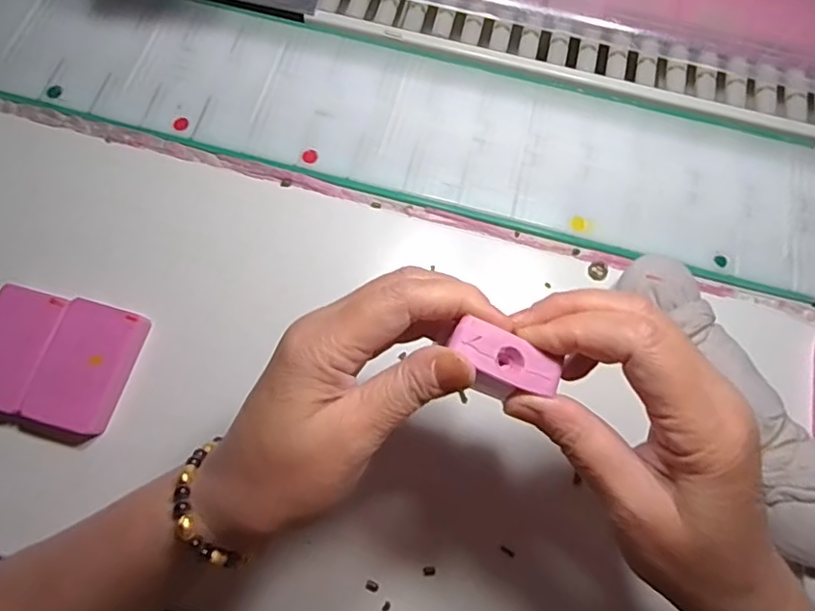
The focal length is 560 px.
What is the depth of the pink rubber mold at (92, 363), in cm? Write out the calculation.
Opposite edges: (111, 306), (53, 438)
Physical span ~ 8.6 cm
Span in pixels = sqrt((111 - 53)**2 + (438 - 306)**2) = 144 px
Depth = focal length * physical span / span in pixels = 560 * 8.6 / 144 = 33.4 cm
